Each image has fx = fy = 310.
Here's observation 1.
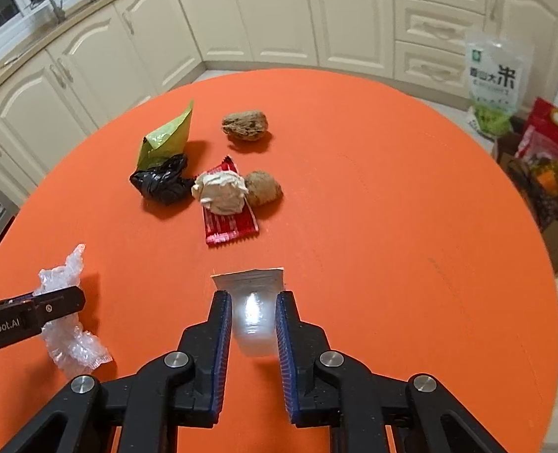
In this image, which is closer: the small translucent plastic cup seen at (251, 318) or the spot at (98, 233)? The small translucent plastic cup seen at (251, 318)
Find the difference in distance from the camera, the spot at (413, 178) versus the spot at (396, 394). 15.1 cm
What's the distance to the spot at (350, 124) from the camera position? 26.2 cm
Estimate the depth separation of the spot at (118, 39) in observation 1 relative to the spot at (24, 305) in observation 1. 103.7 cm
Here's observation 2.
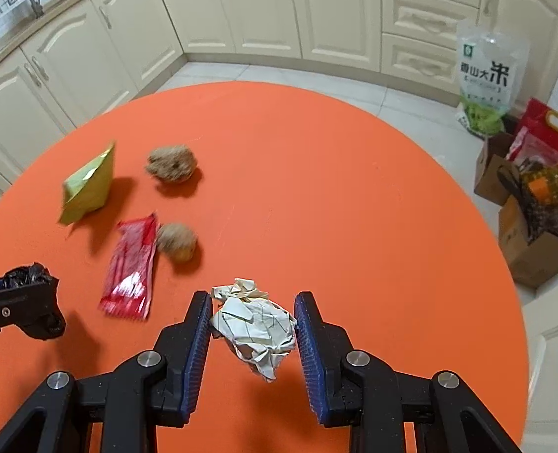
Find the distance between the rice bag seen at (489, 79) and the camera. 88.3 cm
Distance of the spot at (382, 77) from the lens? 127.8 cm
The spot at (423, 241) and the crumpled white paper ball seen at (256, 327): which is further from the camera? The spot at (423, 241)
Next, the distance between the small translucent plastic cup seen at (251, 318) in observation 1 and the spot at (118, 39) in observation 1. 164.4 cm
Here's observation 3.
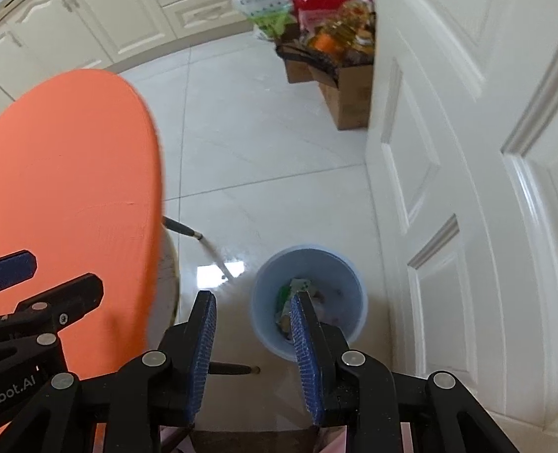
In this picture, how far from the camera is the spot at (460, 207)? 34.1 cm
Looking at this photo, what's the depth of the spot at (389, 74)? 53.4 cm
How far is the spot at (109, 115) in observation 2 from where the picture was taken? 31.0 cm
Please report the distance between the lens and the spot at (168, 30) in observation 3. 126.2 cm
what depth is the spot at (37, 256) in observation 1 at 24.5 cm
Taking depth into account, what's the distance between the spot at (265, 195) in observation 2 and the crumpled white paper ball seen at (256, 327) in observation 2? 12.3 cm
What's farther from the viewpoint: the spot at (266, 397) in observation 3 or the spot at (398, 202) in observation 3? The spot at (266, 397) in observation 3
